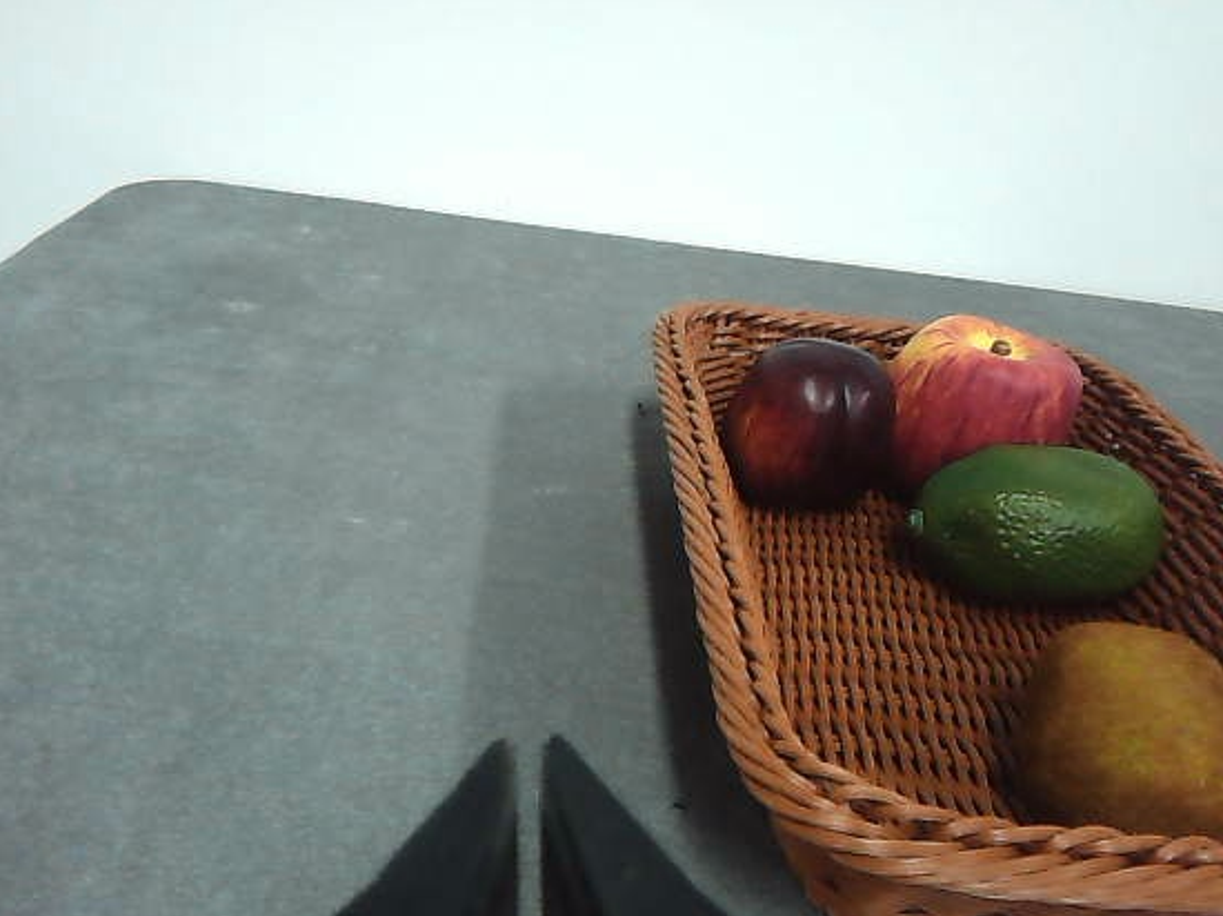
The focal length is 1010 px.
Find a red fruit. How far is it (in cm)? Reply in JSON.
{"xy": [981, 392], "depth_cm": 36.3}
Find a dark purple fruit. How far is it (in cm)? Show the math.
Position in the image: (808, 419)
Opposite edges: (808, 339), (808, 508)
Size in the image = 508 - 339 = 169 px
Physical size: about 6.3 cm
Depth = focal length * physical size / size in the image = 1010 * 6.3 / 169 = 37.7 cm
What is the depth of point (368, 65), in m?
0.650
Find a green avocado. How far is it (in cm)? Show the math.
Position in the image: (1037, 521)
Opposite edges: (1033, 445), (1033, 603)
Size in the image = 603 - 445 = 158 px
Physical size: about 5.3 cm
Depth = focal length * physical size / size in the image = 1010 * 5.3 / 158 = 33.9 cm
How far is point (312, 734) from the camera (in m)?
0.278
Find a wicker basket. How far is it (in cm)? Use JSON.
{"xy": [870, 825], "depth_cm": 19.5}
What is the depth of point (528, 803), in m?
0.266
